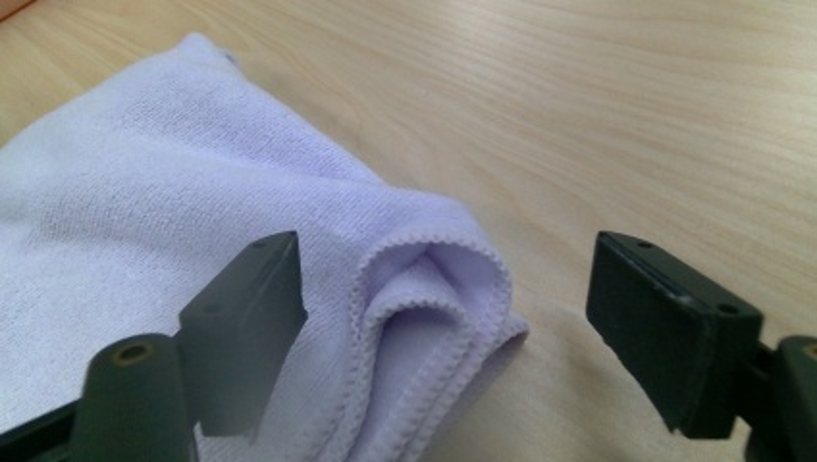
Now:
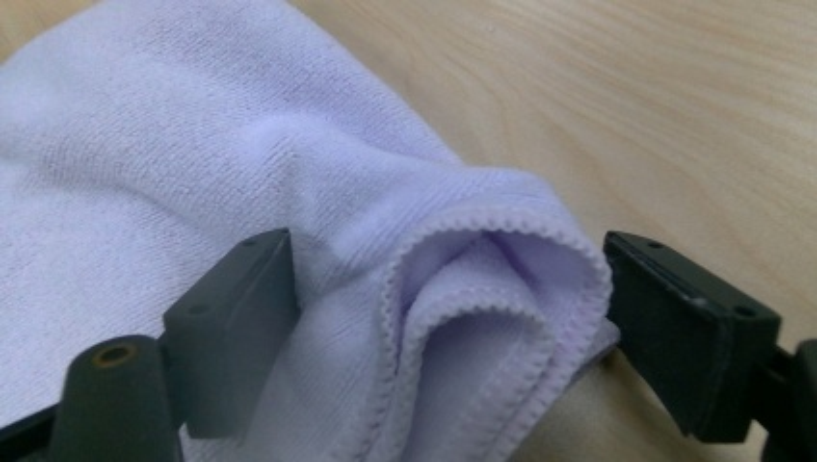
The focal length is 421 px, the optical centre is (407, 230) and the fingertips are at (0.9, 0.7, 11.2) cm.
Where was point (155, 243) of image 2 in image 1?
[142, 277]
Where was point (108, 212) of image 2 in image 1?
[102, 256]
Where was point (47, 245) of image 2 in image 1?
[49, 288]
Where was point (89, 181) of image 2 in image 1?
[82, 232]
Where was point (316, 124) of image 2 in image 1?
[278, 178]
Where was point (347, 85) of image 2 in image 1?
[301, 144]
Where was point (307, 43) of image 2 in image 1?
[267, 114]
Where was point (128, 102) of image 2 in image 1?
[115, 161]
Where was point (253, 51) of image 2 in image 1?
[222, 122]
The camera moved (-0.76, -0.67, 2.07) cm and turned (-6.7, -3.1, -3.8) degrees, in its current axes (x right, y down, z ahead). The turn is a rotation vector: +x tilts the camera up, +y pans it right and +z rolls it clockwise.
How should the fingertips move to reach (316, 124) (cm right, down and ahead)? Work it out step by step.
Match in image 1: (278, 178)
Lens distortion: small
With the camera's turn undone = (278, 178) rotated by (6.7, 3.1, 3.8) degrees = (305, 120)
Disparity in x = 305 - 316 = -11 px
Pixels from centre = 305 - 407 = -102 px
Depth = (focal length × move right - pixels from centre × move ahead) / disparity = (421 × (-0.76) - (-102) × 2.07) / (-11) = (-319.96 - (-211.14)) / (-11) = -108.82 / (-11) = 9.9 cm
Right of the camera = (x - centre x) × depth / focal length = (316 - 407) × 9.9 / 421 = -2.1 cm
Down from the camera = (y - centre y) × depth / focal length = (124 - 230) × 9.9 / 421 = -2.5 cm
Offset = (right, down, depth) - fingertips = (-2.1, -2.5, 9.9) - (0.9, 0.7, 11.2) = (-3.0, -3.2, -1.3) cm
Would closing now pinch that exact spot? no
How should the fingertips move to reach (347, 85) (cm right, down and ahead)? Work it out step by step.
Match in image 1: (301, 144)
Lens distortion: small, but there's too little parallax to triangulate reliably
Depth ≈ 11.9 cm
Right of the camera = (x - centre x) × depth / focal length = (347 - 407) × 11.9 / 421 = -1.7 cm
Down from the camera = (y - centre y) × depth / focal length = (85 - 230) × 11.9 / 421 = -4.1 cm
Offset = (right, down, depth) - fingertips = (-1.7, -4.1, 11.9) - (0.9, 0.7, 11.2) = (-2.6, -4.8, 0.7) cm
Would closing now pinch that exact spot? no
